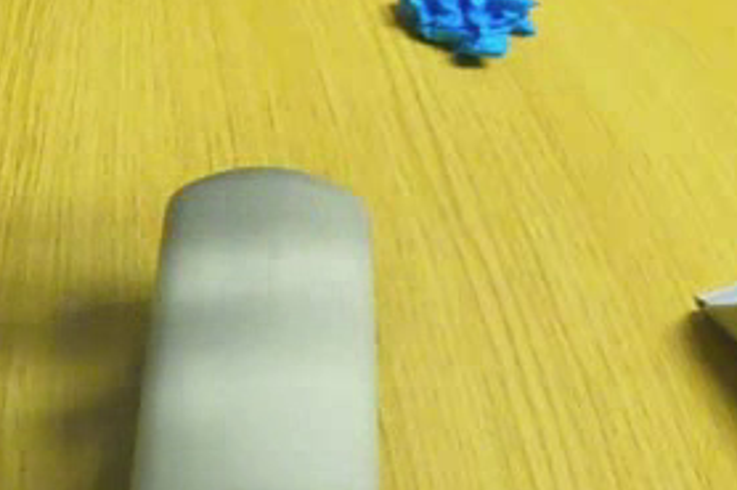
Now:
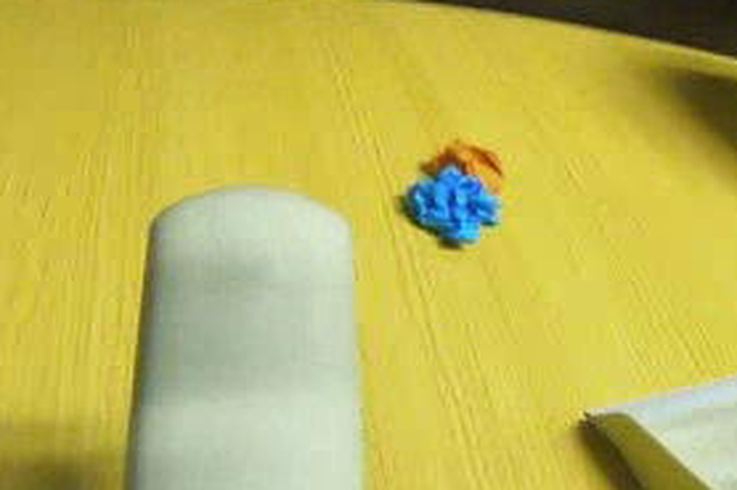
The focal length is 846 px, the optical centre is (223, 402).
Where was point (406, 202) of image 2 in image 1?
[401, 10]
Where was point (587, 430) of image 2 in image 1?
[701, 321]
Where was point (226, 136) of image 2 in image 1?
out of view
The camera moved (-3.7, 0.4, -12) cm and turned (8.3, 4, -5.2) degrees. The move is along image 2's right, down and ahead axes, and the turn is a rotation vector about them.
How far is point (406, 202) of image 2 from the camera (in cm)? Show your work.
Same point in image 1: (401, 10)
Lens distortion: too large to triangulate
Estimated depth ≈ 41.7 cm
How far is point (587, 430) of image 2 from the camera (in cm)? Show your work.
Same point in image 1: (701, 321)
Lens distortion: too large to triangulate
Estimated depth ≈ 33.0 cm
